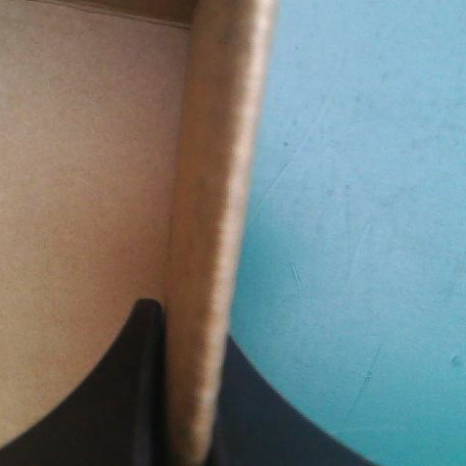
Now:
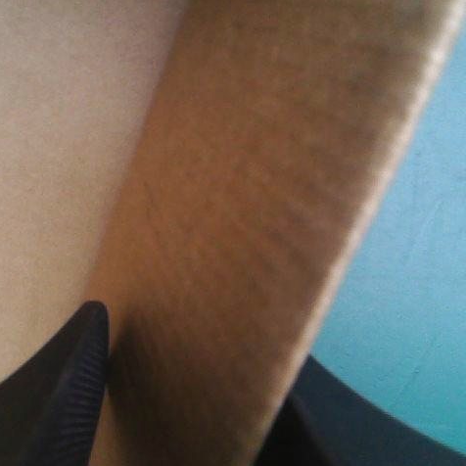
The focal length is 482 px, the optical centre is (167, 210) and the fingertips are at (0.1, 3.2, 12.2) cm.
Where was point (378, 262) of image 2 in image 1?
[324, 281]
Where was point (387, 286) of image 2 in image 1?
[333, 302]
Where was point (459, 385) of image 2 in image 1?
[409, 386]
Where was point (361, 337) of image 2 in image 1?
[317, 348]
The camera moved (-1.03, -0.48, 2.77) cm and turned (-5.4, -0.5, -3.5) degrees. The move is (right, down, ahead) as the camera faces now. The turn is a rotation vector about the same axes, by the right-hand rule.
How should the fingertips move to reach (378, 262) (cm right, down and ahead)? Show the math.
Same point in image 1: (324, 281)
Lens distortion: small
Without the rotation = (324, 281) rotated by (5.4, 0.5, 3.5) degrees = (324, 245)
Shift in x = 324 - 378 = -54 px
Pixels from centre = 324 - 167 = 157 px
Depth = (focal length * move right - pixels from centre * move ahead) / shift = (482 * (-1.03) - 157 * 2.77) / (-54) = (-496.46 - 434.89) / (-54) = -931.35 / (-54) = 17.2 cm
Right of the camera = (x - centre x) * depth / focal length = (378 - 167) * 17.2 / 482 = 7.5 cm
Down from the camera = (y - centre y) * depth / focal length = (262 - 210) * 17.2 / 482 = 1.9 cm
Offset = (right, down, depth) - fingertips = (7.5, 1.9, 17.2) - (0.1, 3.2, 12.2) = (7.4, -1.3, 5.0) cm
Would the fingertips close on that exact spot? no
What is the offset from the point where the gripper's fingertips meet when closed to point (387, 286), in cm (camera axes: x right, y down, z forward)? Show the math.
Same point in image 1: (333, 302)
Lens distortion: small
Without the rotation = (333, 302) rotated by (5.4, 0.5, 3.5) degrees = (331, 266)
Shift in x = 331 - 387 = -56 px
Pixels from centre = 331 - 167 = 164 px
Depth = (focal length * move right - pixels from centre * move ahead) / shift = (482 * (-1.03) - 164 * 2.77) / (-56) = (-496.46 - 454.28) / (-56) = -950.74 / (-56) = 17.0 cm
Right of the camera = (x - centre x) * depth / focal length = (387 - 167) * 17.0 / 482 = 7.8 cm
Down from the camera = (y - centre y) * depth / focal length = (286 - 210) * 17.0 / 482 = 2.7 cm
Offset = (right, down, depth) - fingertips = (7.8, 2.7, 17.0) - (0.1, 3.2, 12.2) = (7.7, -0.5, 4.8) cm
Would the fingertips close on that exact spot? no
